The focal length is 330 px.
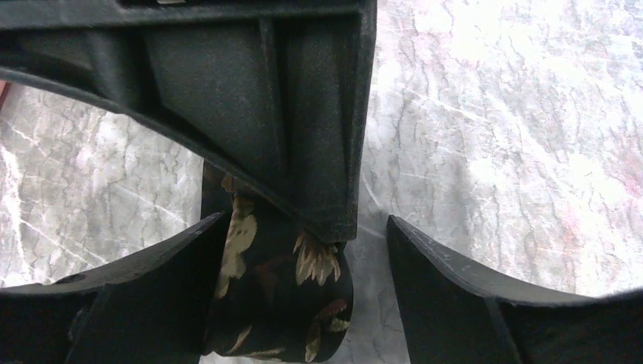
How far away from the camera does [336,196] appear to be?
0.340ft

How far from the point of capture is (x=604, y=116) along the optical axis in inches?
6.52

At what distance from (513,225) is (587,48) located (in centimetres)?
10.9

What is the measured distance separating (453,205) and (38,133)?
21.3 cm

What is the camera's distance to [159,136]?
0.545 ft

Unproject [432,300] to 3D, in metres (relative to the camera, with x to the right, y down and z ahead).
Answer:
(0.032, 0.033, 0.093)

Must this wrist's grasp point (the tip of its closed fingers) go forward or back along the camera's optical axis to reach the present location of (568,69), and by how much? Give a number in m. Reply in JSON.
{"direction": "forward", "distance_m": 0.023}

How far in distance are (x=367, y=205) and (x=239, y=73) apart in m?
0.096

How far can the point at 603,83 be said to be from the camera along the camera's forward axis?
17.0 centimetres

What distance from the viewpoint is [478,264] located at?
9.2 centimetres

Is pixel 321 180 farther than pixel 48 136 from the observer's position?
No

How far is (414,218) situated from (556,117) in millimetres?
92

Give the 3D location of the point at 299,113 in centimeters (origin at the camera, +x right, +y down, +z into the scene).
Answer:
(-0.5, -1.9, 8.7)

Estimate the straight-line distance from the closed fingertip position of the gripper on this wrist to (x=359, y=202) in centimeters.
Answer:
2.7

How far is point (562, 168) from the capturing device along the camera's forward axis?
6.29 inches

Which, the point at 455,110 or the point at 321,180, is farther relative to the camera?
the point at 455,110

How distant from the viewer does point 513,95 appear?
0.555 feet

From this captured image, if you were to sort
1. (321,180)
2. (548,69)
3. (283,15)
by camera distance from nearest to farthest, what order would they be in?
(283,15)
(321,180)
(548,69)

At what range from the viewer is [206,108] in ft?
0.276

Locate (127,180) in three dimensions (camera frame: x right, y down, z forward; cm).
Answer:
(-9.6, -0.2, 16.1)

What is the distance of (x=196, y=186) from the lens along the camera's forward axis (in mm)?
160

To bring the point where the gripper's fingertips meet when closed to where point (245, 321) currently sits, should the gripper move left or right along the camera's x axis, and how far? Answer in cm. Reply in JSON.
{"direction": "left", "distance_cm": 1.8}

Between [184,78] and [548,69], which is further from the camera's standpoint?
[548,69]

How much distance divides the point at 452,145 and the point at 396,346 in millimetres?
98

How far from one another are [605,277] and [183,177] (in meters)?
0.203

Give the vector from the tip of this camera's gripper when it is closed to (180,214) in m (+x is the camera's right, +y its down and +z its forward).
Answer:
(-0.061, -0.003, 0.008)

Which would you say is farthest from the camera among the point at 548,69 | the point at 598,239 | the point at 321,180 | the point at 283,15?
the point at 548,69
